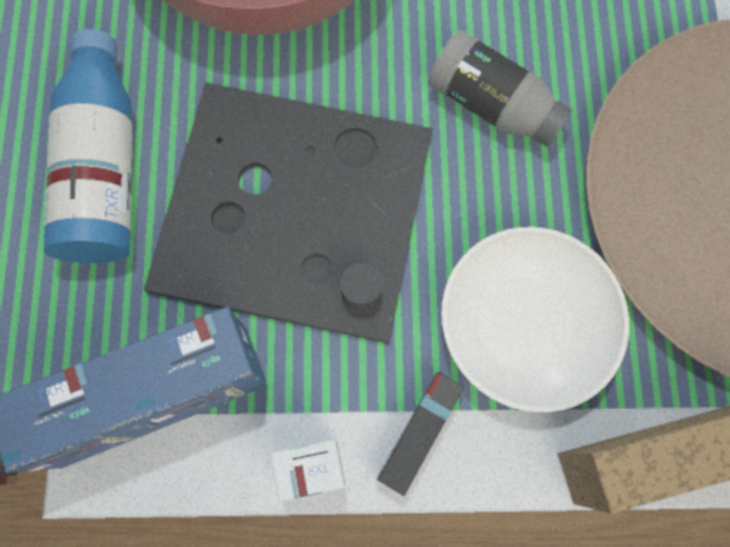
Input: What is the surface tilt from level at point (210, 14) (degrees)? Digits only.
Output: 84
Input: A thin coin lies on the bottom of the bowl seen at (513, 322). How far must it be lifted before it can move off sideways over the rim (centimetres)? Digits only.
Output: 2.5
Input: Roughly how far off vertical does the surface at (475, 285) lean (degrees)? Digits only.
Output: 53
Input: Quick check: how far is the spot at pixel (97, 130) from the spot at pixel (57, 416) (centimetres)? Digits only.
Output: 18.2
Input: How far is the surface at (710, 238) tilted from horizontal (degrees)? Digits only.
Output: 0
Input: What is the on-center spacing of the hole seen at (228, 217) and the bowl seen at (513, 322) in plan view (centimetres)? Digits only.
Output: 21.2
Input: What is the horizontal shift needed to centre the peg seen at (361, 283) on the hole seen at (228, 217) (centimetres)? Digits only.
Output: 10.4
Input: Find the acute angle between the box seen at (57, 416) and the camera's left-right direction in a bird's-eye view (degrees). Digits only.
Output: 22
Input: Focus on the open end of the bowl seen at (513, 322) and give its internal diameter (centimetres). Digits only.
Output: 11.2
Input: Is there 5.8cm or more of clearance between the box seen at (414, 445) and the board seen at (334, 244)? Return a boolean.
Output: false
